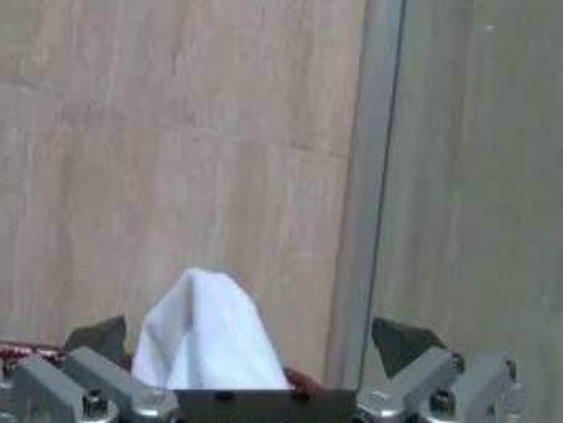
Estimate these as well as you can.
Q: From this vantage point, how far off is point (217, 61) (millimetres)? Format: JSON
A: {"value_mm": 617}
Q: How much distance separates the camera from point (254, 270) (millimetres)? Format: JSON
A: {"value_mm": 661}
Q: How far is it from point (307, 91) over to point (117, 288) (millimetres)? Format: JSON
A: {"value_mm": 302}
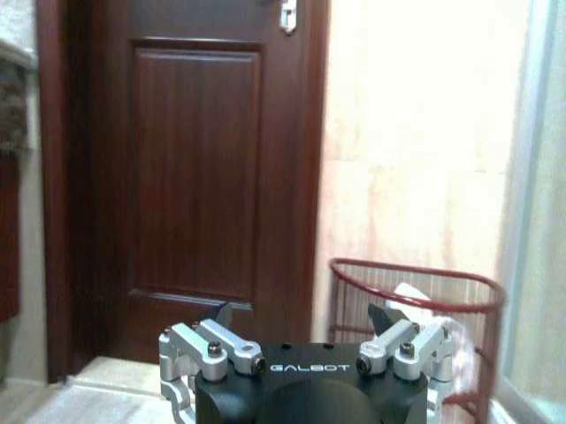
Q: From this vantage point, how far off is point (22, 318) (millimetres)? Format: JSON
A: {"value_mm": 895}
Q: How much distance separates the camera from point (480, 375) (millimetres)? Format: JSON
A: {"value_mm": 568}
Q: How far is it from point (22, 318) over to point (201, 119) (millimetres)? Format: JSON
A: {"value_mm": 741}
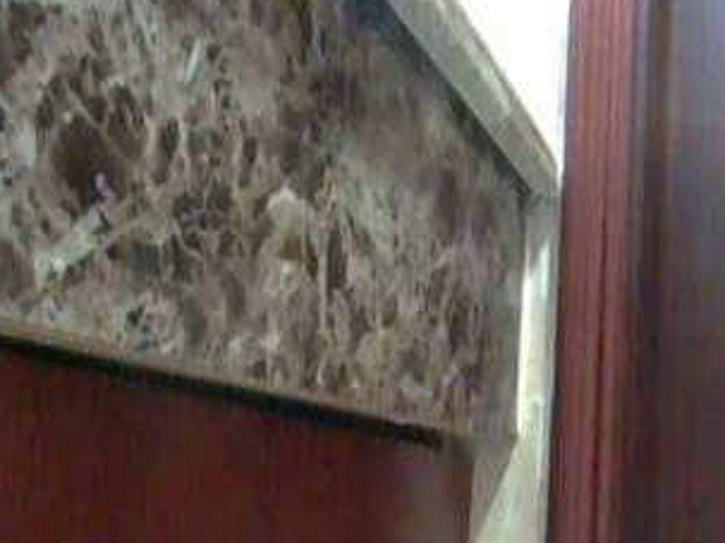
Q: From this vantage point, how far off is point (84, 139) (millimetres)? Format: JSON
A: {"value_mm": 293}
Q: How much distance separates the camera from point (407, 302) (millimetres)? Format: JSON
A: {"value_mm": 514}
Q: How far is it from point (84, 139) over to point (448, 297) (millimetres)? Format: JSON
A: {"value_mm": 322}
